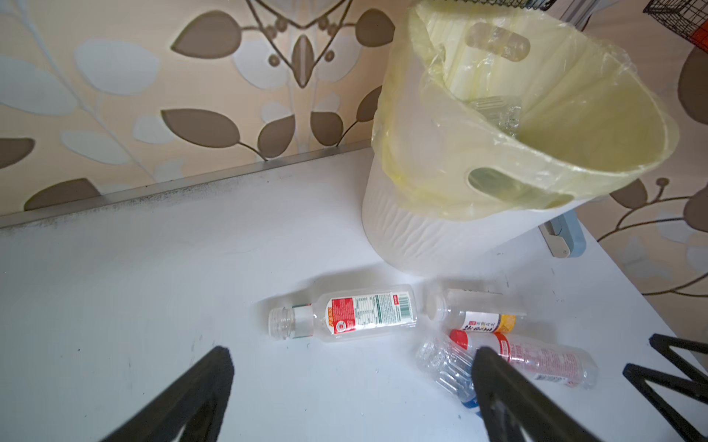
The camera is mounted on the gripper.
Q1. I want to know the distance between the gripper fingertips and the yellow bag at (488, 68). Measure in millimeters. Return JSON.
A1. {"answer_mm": 421}

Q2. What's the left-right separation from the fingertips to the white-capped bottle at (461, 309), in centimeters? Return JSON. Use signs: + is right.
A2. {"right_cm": 16.5}

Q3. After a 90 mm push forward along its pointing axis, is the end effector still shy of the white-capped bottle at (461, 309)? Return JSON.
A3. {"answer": true}

